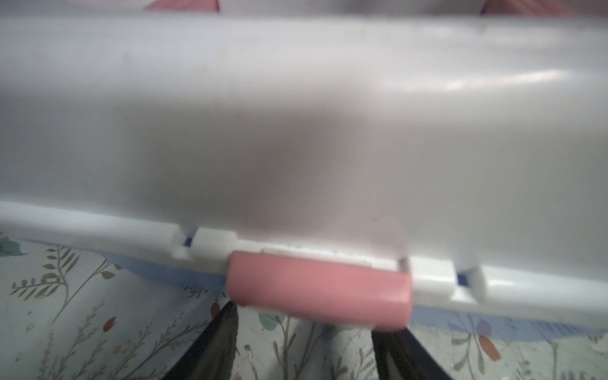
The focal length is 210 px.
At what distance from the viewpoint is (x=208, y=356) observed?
6.6 centimetres

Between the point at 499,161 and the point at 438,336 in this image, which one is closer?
the point at 499,161

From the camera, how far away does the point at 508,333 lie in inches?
4.60

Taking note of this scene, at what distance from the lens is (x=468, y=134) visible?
39 millimetres

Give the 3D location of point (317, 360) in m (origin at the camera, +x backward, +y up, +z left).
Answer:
(-0.112, -0.084, -0.007)

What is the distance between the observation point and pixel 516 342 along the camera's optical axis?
0.376ft

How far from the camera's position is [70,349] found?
0.389ft

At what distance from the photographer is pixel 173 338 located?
12.0cm

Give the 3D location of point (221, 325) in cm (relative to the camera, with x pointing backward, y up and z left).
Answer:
(-7.7, -4.6, 3.0)

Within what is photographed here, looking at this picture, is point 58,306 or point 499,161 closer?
point 499,161

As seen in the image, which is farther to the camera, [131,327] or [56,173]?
[131,327]

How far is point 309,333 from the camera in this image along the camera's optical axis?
0.120m

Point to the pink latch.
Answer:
(319, 289)

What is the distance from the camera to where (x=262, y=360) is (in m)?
0.113

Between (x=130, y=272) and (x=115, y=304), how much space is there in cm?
1.9

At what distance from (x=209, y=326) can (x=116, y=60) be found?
0.078 meters

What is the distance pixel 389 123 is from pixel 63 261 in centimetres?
22.3
